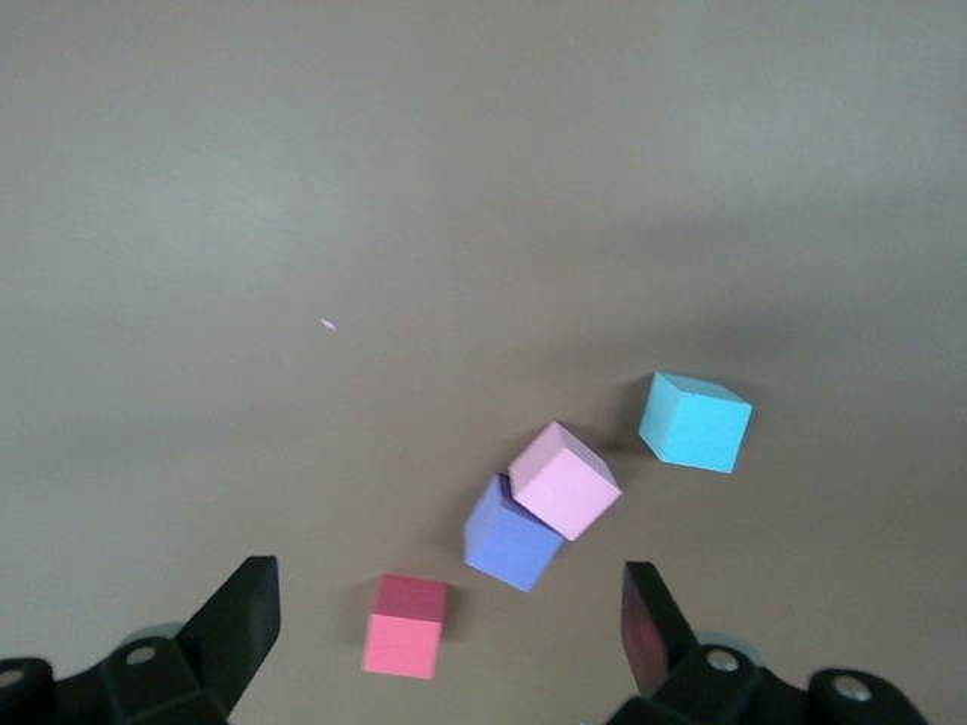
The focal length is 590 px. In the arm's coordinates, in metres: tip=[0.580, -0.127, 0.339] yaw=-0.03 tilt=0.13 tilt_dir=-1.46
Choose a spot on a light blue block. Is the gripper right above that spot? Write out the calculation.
Light blue block: pixel (692, 422)
Where the gripper would land: (468, 355)
Offset right in the picture: about 0.173 m
Offset up in the picture: about -0.046 m
Picture right, in the arm's axes = (cos(yaw), sin(yaw)) = (cos(-0.03), sin(-0.03)) = (1.000, -0.030)
Picture up, in the arm's axes = (-sin(yaw), cos(yaw)) = (0.030, 1.000)
Move = offset right * picture right + offset up * picture up = 0.173 * (1.000, -0.030) + (-0.046) * (0.030, 1.000) = (0.172, -0.051) m
Goal = tip + move = (0.580, -0.127) + (0.172, -0.051) = (0.752, -0.178) m
Distance to move = sqrt(0.172^2 + (-0.051)^2) = 0.179 m
Lined up (within 0.02 m)? 0.179 >= 0.02, so no
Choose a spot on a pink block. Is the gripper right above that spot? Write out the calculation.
Pink block: pixel (562, 482)
Where the gripper would land: (468, 355)
Offset right in the picture: about 0.073 m
Offset up in the picture: about -0.094 m
Picture right, in the arm's axes = (cos(yaw), sin(yaw)) = (cos(-0.03), sin(-0.03)) = (1.000, -0.030)
Picture up, in the arm's axes = (-sin(yaw), cos(yaw)) = (0.030, 1.000)
Move = offset right * picture right + offset up * picture up = 0.073 * (1.000, -0.030) + (-0.094) * (0.030, 1.000) = (0.070, -0.096) m
Goal = tip + move = (0.580, -0.127) + (0.070, -0.096) = (0.650, -0.223) m
Distance to move = sqrt(0.070^2 + (-0.096)^2) = 0.119 m
Lined up (within 0.02 m)? 0.119 >= 0.02, so no
